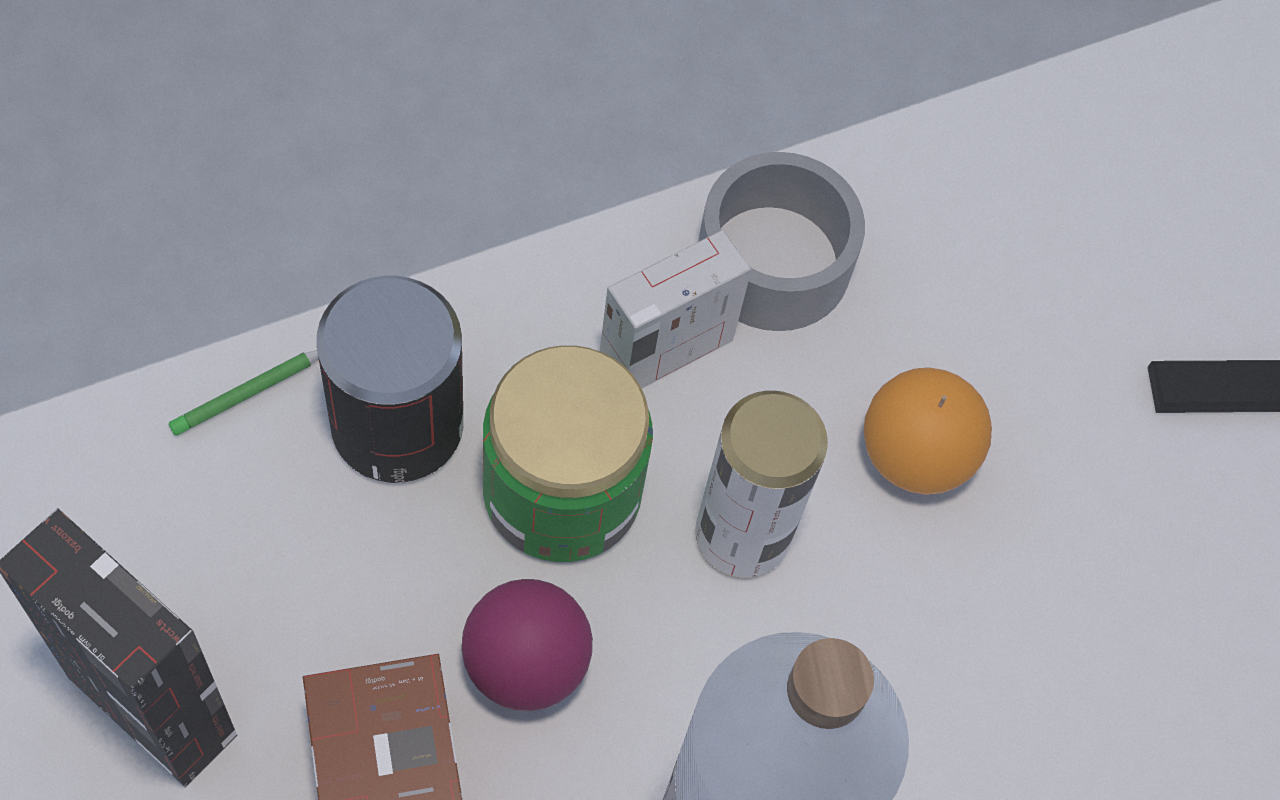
Is the spot at <390, 171> nearer to the camera than the spot at <926, 470>, or the other way round?
spot at <926, 470>
Please report the distance between the lens and the box near <676, 309>. Measure in cm.
101.7
What's the depth to the jar near <565, 453>, in cm?
95.6
Compare the depth of the can near <760, 482> and the spot at <790, 130>; which is closer to the camera?
can near <760, 482>
